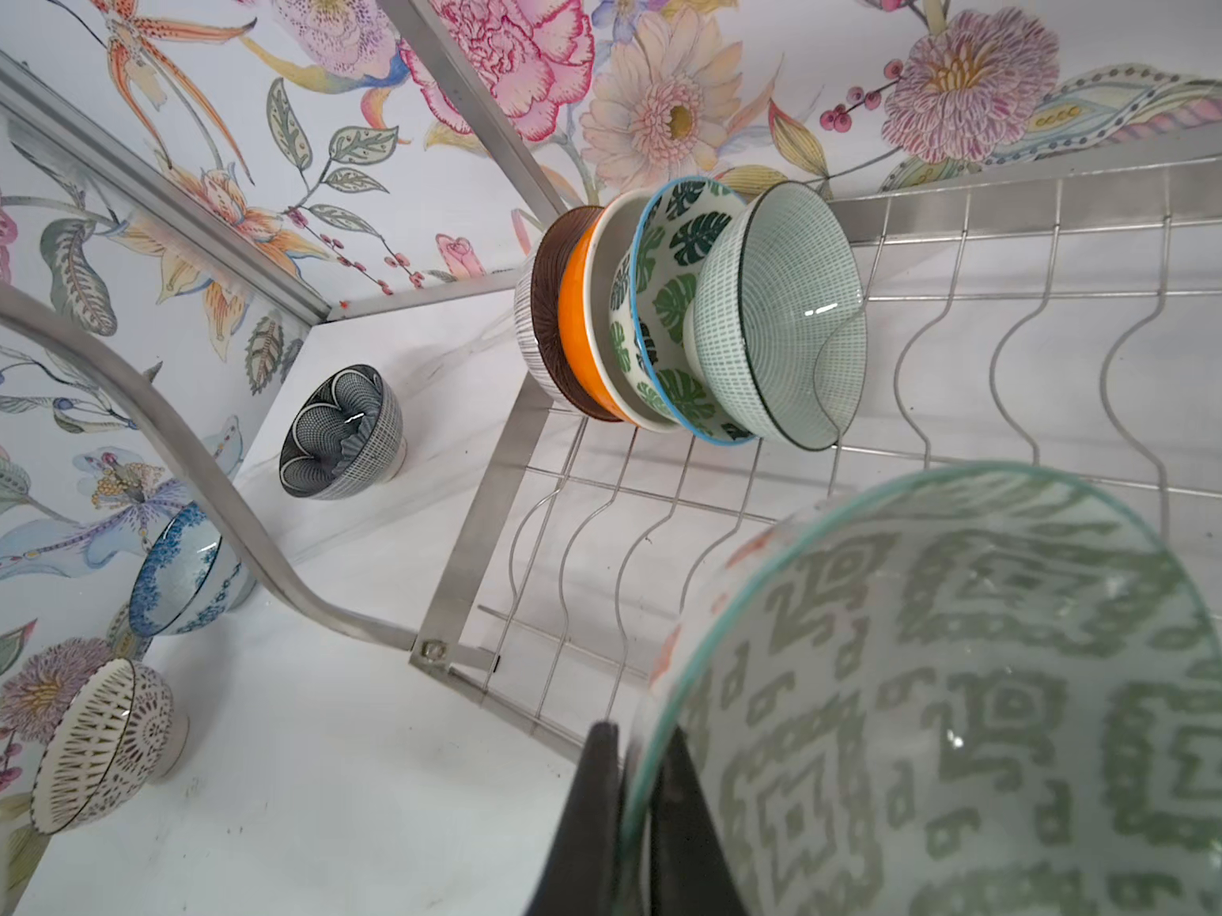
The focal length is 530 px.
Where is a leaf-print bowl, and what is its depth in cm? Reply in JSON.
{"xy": [687, 212], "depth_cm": 26.6}
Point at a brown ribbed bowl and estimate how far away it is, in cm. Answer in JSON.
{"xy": [535, 304], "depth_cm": 26.4}
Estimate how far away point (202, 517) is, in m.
0.503
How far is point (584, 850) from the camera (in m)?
0.065
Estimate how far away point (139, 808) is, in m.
0.435
